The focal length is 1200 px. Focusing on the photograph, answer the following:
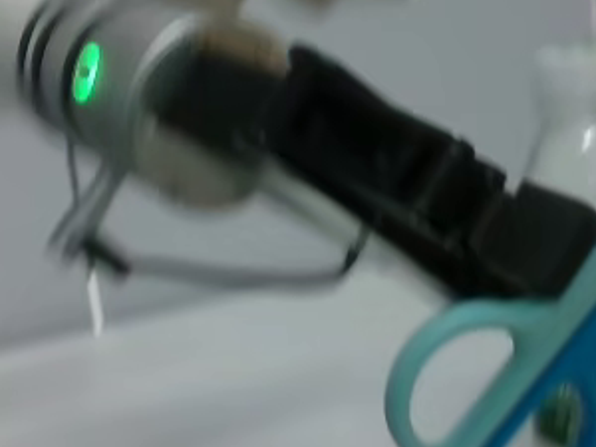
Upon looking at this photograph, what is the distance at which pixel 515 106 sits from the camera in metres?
0.895

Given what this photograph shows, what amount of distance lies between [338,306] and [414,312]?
0.060m

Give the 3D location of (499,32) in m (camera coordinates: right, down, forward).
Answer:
(0.149, -0.141, 0.879)

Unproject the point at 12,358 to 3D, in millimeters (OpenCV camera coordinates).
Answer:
(-183, 87, 794)

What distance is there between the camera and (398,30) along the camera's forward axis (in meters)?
0.859

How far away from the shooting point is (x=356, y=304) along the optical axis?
799mm

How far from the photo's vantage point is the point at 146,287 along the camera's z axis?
2.794ft

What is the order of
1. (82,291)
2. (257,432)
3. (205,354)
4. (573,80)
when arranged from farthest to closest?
(82,291) → (205,354) → (257,432) → (573,80)

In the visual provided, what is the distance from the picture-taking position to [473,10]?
0.870m

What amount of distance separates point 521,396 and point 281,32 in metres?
0.534

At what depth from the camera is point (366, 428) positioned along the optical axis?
23.35 inches

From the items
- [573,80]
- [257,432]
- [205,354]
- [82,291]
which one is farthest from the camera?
[82,291]

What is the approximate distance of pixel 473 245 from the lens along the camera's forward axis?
33.0 centimetres

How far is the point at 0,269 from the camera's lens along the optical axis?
82.2 centimetres

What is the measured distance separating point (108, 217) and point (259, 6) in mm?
178

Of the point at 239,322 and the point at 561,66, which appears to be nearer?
the point at 561,66

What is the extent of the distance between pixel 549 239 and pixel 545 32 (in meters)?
0.596

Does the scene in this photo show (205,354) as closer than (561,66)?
No

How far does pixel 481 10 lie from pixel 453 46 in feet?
0.110

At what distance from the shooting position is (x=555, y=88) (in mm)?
442

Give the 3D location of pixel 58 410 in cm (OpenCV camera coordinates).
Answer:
(-13.2, 10.3, 68.4)

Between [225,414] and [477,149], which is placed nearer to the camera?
[225,414]

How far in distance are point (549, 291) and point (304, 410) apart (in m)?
0.323
